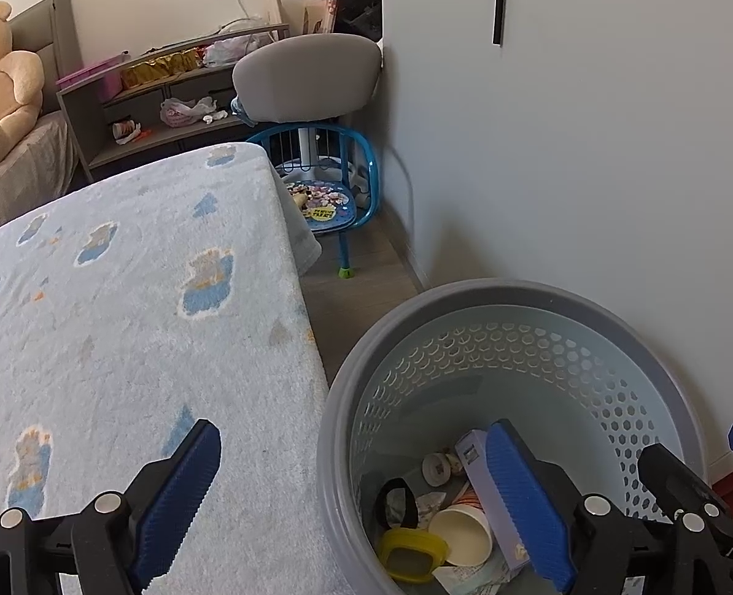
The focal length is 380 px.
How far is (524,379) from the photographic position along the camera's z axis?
0.318 m

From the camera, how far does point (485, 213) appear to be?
1.908ft

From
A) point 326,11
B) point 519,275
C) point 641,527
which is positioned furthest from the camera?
point 326,11

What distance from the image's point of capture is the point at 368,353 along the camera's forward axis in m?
0.218

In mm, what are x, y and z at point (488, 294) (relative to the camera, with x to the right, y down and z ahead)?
(90, -3, 269)

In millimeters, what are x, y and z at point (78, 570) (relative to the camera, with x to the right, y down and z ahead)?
(-50, 45, 37)

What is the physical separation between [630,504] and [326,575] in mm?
242

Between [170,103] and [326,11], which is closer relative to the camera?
[170,103]

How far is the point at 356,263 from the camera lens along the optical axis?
3.385ft

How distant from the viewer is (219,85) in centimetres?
126.9

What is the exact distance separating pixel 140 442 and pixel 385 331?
7.01 inches

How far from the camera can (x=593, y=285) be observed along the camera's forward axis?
0.372m

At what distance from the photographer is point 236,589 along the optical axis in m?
0.143

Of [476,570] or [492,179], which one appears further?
[492,179]

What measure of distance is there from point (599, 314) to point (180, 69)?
5.797 feet

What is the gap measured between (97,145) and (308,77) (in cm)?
91.6

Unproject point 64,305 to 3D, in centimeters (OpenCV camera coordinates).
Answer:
(-31.0, 0.0, 29.9)

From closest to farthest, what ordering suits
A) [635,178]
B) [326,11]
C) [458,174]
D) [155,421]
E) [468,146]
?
[155,421]
[635,178]
[468,146]
[458,174]
[326,11]

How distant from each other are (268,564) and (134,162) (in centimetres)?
136.4

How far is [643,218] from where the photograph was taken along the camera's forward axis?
285mm

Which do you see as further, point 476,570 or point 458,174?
point 458,174

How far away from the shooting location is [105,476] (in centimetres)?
18.3

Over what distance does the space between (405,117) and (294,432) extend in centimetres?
78.8
